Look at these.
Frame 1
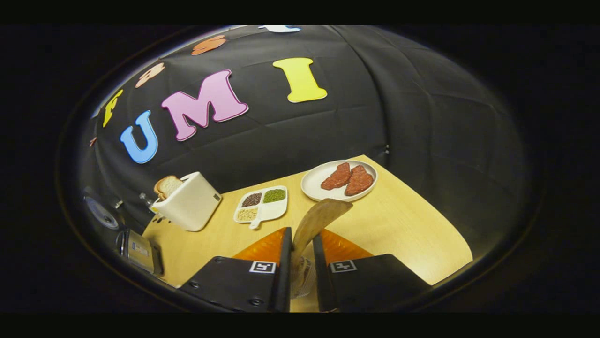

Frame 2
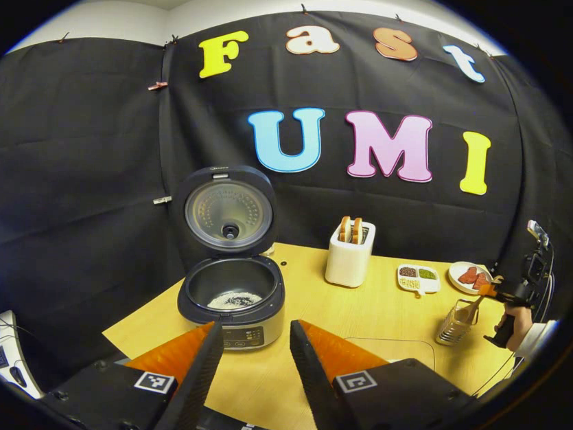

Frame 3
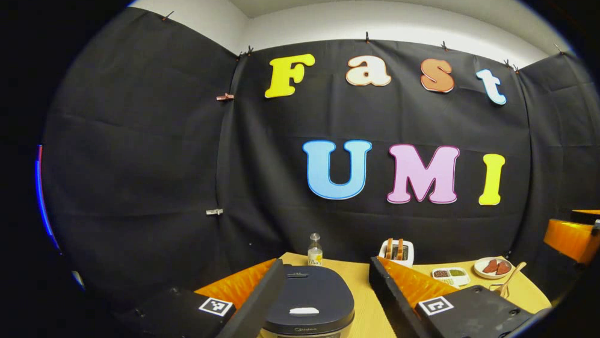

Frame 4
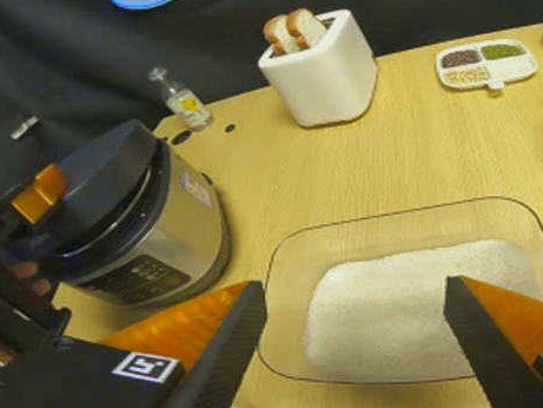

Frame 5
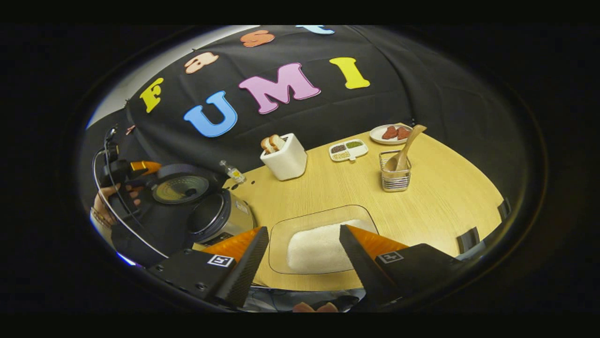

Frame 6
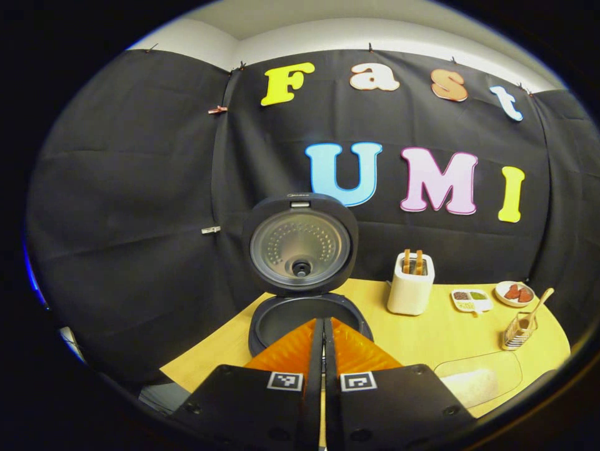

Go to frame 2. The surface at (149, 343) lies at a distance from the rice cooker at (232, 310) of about 27.5 centimeters.
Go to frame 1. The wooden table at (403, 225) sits 18.4 centimeters from the camera.
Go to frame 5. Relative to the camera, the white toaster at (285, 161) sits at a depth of 52.7 centimeters.
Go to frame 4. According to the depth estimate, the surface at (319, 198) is 44.9 centimeters from the camera.
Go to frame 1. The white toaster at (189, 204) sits 30.2 centimeters from the camera.
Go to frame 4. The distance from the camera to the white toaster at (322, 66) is 46.1 centimeters.
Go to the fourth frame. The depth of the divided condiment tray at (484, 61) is 45.2 centimeters.
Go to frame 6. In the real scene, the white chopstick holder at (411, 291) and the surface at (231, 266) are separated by 87.7 centimeters, point to point.
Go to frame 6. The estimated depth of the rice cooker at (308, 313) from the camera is 42.0 centimeters.
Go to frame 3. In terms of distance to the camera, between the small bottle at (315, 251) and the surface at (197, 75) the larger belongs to the surface at (197, 75).
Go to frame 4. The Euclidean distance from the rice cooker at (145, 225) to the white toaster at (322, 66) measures 33.7 centimeters.
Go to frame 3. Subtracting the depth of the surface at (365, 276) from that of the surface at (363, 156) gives 21.9 centimeters.
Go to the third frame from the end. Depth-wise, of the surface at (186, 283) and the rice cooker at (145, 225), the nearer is the rice cooker at (145, 225).
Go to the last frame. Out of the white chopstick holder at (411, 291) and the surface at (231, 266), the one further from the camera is the surface at (231, 266).
